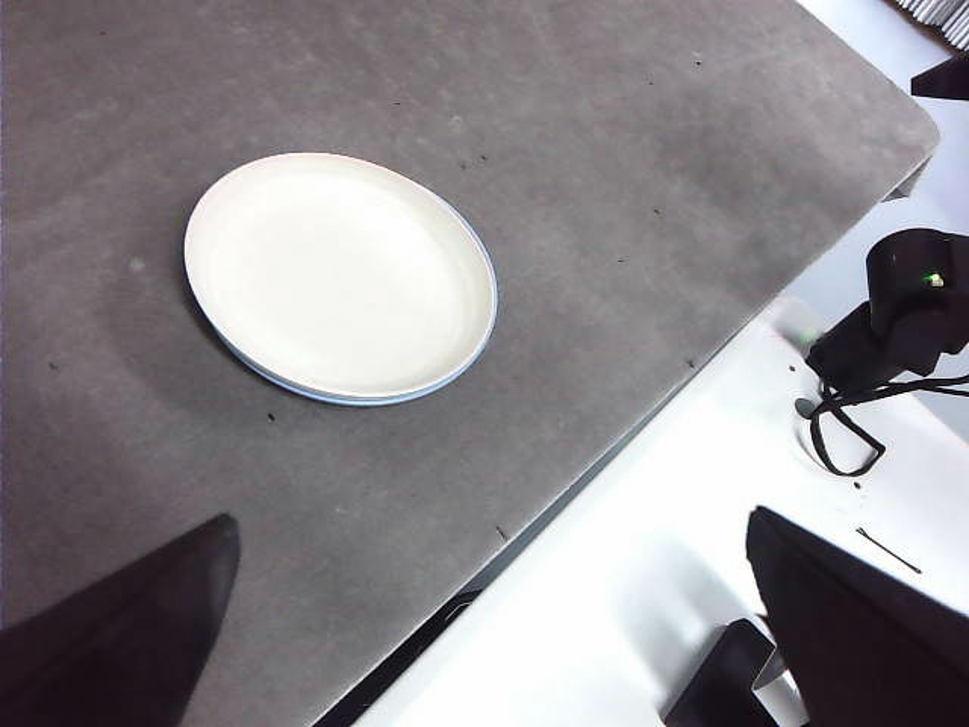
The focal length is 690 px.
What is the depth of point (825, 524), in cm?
50.7
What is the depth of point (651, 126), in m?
0.694
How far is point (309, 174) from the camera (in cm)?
51.3
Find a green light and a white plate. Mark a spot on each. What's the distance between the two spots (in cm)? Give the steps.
Green light: at (934, 280), depth ≈ 46.8 cm
White plate: at (365, 397), depth ≈ 43.4 cm
Offset across the image ≈ 38.7 cm
Depth offset = 46.8 - 43.4 = 3.4 cm
Straight-line distance = sqrt(offset across the image^2 + depth offset^2) = sqrt(38.7^2 + 3.4^2) = 38.8 cm
